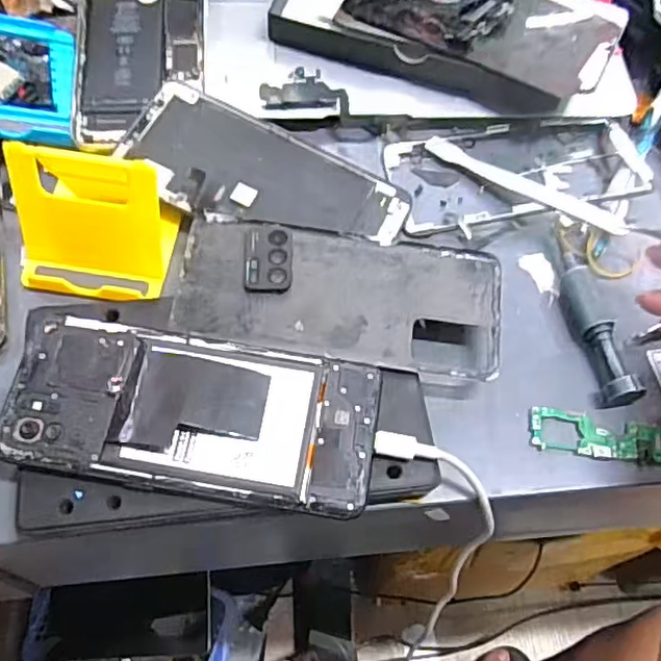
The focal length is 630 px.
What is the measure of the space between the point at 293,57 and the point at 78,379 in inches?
9.50

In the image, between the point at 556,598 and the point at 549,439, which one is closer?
the point at 549,439

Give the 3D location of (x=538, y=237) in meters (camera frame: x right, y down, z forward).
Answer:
(0.113, -0.048, 0.361)

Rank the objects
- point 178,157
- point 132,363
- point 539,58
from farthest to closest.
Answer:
1. point 539,58
2. point 178,157
3. point 132,363

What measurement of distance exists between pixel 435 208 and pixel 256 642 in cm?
56.6

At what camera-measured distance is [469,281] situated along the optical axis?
0.320 meters

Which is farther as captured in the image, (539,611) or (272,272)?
(539,611)

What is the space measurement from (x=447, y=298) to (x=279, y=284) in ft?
0.269

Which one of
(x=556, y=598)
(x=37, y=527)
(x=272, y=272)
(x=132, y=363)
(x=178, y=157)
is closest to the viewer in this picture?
(x=37, y=527)

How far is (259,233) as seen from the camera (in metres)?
0.321

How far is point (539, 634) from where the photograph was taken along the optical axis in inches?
36.84

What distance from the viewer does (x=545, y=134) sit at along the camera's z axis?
0.404 m

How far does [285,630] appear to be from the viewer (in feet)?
2.301

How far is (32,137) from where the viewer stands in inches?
13.76

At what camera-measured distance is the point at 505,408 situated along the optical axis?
1.004ft

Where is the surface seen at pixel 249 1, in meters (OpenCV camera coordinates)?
(-0.052, -0.200, 0.421)

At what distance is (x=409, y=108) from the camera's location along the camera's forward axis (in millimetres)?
394

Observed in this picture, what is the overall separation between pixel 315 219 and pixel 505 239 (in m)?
0.104

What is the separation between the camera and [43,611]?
671 millimetres

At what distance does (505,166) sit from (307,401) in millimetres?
203

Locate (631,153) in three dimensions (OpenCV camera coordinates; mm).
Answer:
(168, -96, 379)

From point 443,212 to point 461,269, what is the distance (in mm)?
56

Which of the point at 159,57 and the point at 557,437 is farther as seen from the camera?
the point at 159,57
